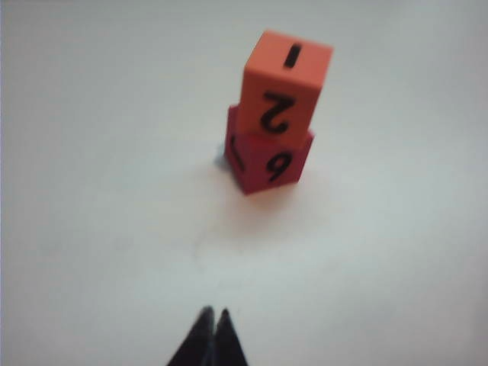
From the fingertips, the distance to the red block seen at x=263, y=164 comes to 0.174 m.
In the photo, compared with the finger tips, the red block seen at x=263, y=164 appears higher.
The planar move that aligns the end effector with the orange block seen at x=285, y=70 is 0.030 m to the right and 0.036 m up.
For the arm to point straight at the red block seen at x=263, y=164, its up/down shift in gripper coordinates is 0.033 m down.
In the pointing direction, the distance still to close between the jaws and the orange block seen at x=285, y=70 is 0.160 m.
